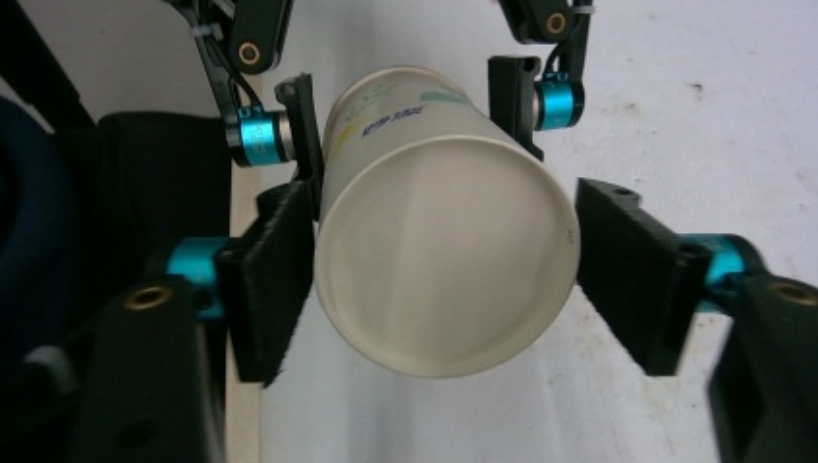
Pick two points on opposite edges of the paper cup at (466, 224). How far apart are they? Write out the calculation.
Real size ≈ 4.8 cm
Endpoints: (322, 214), (576, 233)
Apparent size = √((576 - 322)² + (233 - 214)²) = 255 px
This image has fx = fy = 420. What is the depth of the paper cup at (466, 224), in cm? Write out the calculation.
Distance = focal length × real size / apparent size = 420 × 4.8 / 255 = 7.9 cm
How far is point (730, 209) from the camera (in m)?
0.221
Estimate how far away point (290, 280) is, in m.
0.084
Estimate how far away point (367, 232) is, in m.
0.081
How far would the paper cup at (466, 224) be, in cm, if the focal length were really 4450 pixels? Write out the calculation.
Distance = focal length × real size / apparent size = 4450 × 4.8 / 255 = 83.8 cm
